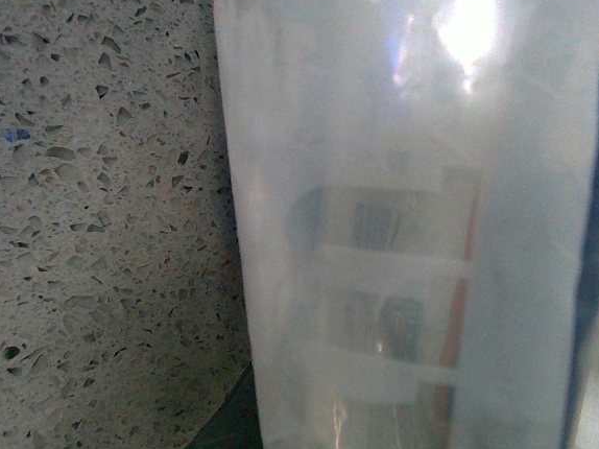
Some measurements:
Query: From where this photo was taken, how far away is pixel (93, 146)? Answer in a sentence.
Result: Relative to the camera, pixel (93, 146) sits at a depth of 8.5cm.
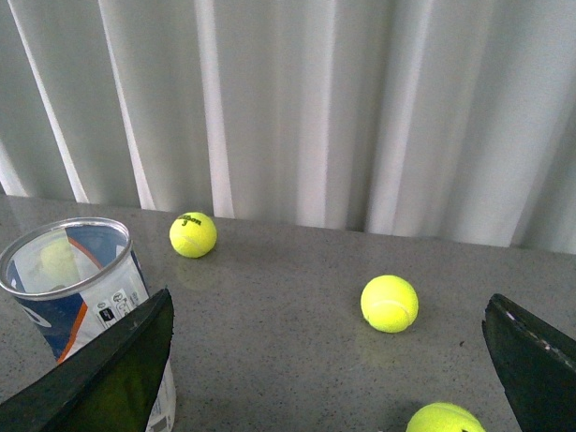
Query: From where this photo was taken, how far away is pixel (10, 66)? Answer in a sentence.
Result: Relative to the camera, pixel (10, 66) sits at a depth of 60.9cm.
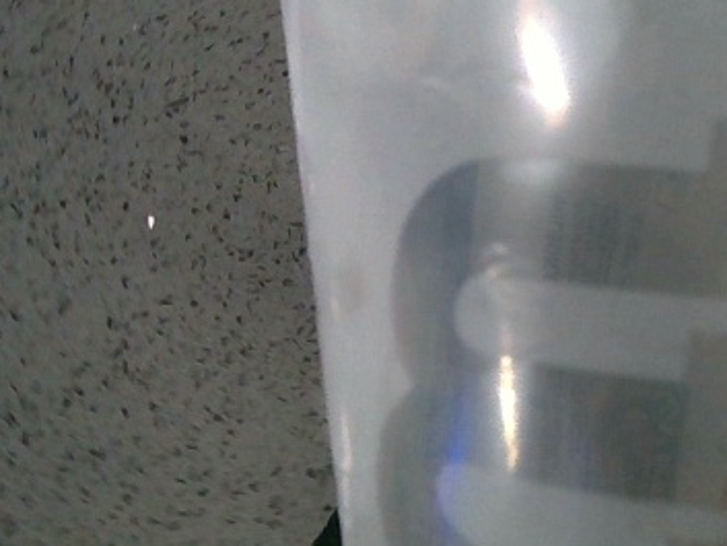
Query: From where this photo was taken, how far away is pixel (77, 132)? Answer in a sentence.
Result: Relative to the camera, pixel (77, 132) sits at a depth of 22.0cm.
